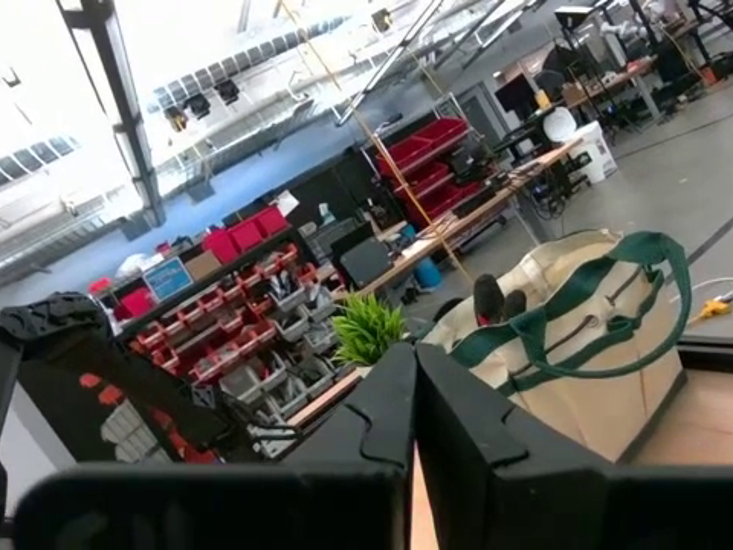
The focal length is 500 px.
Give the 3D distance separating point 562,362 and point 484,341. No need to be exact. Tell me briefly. About 5 cm, straight-line.
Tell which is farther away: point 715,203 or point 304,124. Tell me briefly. point 304,124
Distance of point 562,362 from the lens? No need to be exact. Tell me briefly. Somewhere near 33 cm.
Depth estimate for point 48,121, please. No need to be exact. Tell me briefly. Close to 342 cm.
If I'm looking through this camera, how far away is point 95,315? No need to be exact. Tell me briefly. Close to 55 cm.
